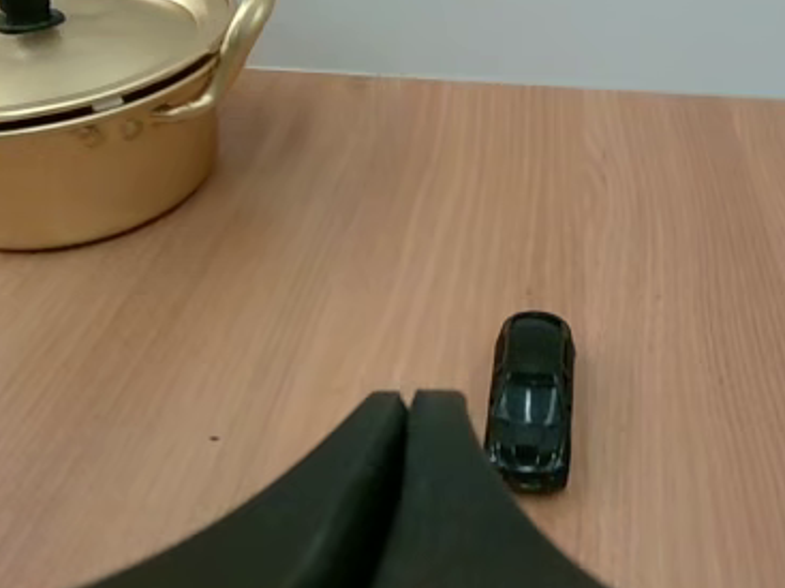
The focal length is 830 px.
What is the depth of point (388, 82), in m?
0.479
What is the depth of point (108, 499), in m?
0.248
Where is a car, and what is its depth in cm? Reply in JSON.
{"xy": [529, 400], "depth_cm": 26.0}
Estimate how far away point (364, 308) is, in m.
0.321
